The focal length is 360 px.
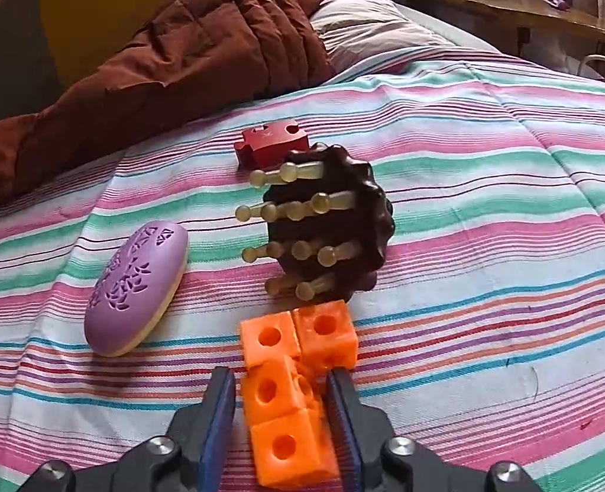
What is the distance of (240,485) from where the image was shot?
10.2 cm

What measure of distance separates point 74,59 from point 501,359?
95.6 centimetres

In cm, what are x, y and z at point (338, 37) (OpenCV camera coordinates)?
(4.7, -25.8, 39.3)

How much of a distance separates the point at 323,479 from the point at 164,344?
92mm

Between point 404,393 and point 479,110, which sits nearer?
point 404,393

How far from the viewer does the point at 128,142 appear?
0.293 metres

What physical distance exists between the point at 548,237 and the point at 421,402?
0.370 ft

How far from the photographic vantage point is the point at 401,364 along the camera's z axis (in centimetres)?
12.7

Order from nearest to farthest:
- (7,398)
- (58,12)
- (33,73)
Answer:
(7,398), (58,12), (33,73)

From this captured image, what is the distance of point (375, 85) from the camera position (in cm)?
30.1

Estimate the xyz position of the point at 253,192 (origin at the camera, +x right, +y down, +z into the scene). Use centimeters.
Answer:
(-2.9, -3.2, 21.7)

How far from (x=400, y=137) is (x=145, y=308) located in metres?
0.187

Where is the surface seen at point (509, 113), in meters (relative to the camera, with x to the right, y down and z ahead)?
(0.170, -0.112, 0.250)

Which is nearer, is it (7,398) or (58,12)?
(7,398)

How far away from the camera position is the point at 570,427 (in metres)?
0.094

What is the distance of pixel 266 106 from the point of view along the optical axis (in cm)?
29.5

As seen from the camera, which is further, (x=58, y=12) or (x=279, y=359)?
(x=58, y=12)

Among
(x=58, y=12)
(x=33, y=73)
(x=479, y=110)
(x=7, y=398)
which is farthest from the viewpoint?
(x=33, y=73)

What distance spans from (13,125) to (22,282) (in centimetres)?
21.2

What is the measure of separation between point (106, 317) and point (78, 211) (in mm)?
149

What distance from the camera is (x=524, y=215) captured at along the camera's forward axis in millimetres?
169

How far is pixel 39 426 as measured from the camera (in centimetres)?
11.9

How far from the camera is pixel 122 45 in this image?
0.664 metres
